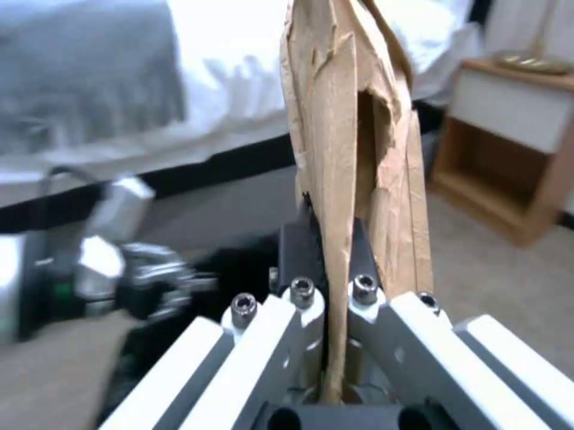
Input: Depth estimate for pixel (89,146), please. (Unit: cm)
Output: ~60.5 centimeters.
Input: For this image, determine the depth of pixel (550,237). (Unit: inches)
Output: ~44.6 inches.
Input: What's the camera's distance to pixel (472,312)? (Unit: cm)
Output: ~83.7 centimeters.
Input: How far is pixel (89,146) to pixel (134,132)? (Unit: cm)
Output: ~9.0 centimeters.
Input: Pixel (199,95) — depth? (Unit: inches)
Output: ~26.8 inches.
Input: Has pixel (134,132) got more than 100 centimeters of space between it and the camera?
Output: No.
